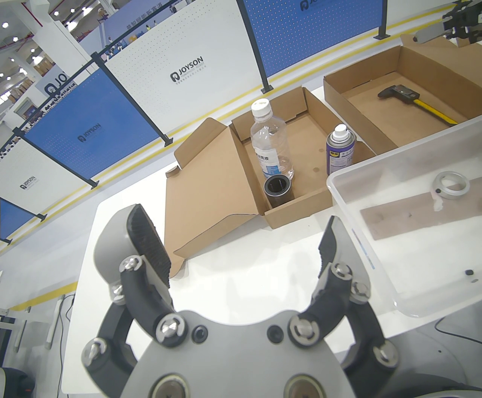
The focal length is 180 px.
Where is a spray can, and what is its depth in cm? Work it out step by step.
Position in the image: (340, 143)
Edge pixels: (326, 149), (353, 150)
Size in the image = √((353 - 326)² + (150 - 149)²) = 27 px
True size ≈ 4.4 cm
Distance = focal length × true size / size in the image = 180 × 4.4 / 27 = 29.3 cm
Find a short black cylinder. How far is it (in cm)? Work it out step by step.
Position in the image: (278, 191)
Edge pixels: (265, 194), (291, 184)
Size in the image = √((291 - 265)² + (194 - 184)²) = 28 px
True size ≈ 4.9 cm
Distance = focal length × true size / size in the image = 180 × 4.9 / 28 = 31.5 cm
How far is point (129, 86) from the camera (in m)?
1.947
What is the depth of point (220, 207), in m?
0.383
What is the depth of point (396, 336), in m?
0.217
